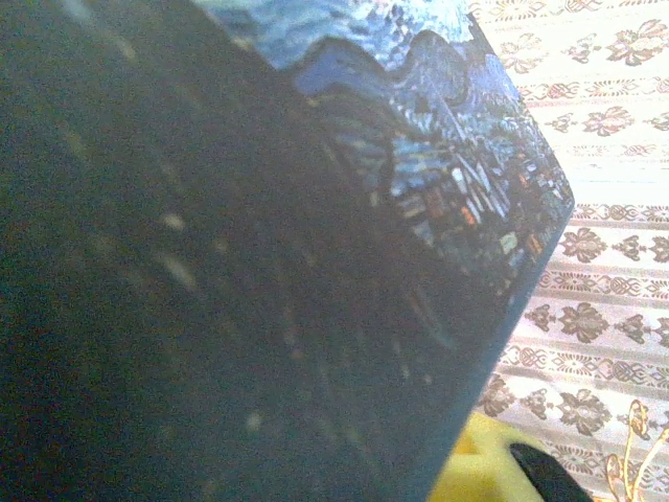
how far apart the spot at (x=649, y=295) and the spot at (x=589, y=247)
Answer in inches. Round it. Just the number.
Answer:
5
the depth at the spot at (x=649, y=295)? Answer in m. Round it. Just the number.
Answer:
0.65
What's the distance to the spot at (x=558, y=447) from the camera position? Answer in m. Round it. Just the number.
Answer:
0.60
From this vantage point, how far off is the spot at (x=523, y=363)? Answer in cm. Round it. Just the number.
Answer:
67
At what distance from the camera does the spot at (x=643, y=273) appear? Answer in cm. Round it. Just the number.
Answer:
67
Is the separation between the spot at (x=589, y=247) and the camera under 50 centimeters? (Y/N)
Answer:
N
